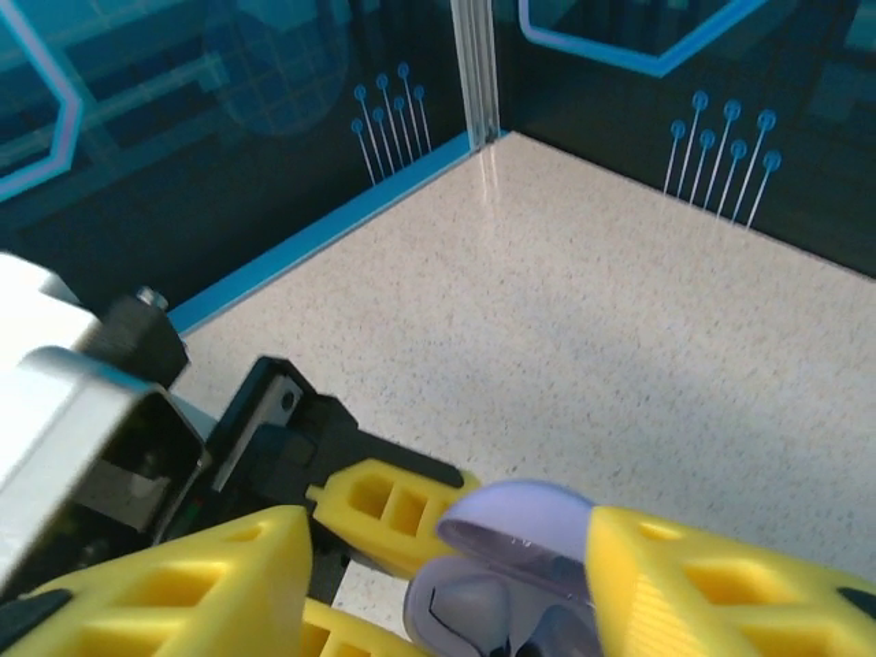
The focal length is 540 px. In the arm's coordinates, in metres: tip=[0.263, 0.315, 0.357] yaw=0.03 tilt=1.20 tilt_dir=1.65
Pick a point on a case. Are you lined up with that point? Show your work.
Case: at (472, 620)
Where the gripper would land if lowered vertically: (466, 585)
Gap right in the image ≈ 0.001 m
Gap up in the image ≈ -0.006 m
Image right, in the arm's axes = (cos(yaw), sin(yaw)) = (cos(0.03), sin(0.03)) = (1.000, 0.030)
Image up, in the arm's axes = (-sin(yaw), cos(yaw)) = (-0.030, 1.000)
Move = gap right × image right + gap up × image up = 0.001 × (1.000, 0.030) + (-0.006) × (-0.030, 1.000) = (0.001, -0.006) m
New position = tip + move = (0.263, 0.315) + (0.001, -0.006) = (0.264, 0.309) m
Length of the move = √(0.001² + (-0.006)²) = 0.006 m
Lined up (within 0.02 m)? 0.006 < 0.02, so yes
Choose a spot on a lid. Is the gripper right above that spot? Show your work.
Lid: at (527, 520)
Where the gripper would land if lowered vertically: (466, 585)
Gap right in the image ≈ 0.014 m
Gap up in the image ≈ 0.009 m
Image right, in the arm's axes = (cos(yaw), sin(yaw)) = (cos(0.03), sin(0.03)) = (1.000, 0.030)
Image up, in the arm's axes = (-sin(yaw), cos(yaw)) = (-0.030, 1.000)
Move = gap right × image right + gap up × image up = 0.014 × (1.000, 0.030) + 0.009 × (-0.030, 1.000) = (0.014, 0.009) m
New position = tip + move = (0.263, 0.315) + (0.014, 0.009) = (0.277, 0.324) m
Length of the move = √(0.014² + 0.009²) = 0.017 m
Lined up (within 0.02 m)? 0.017 < 0.02, so yes
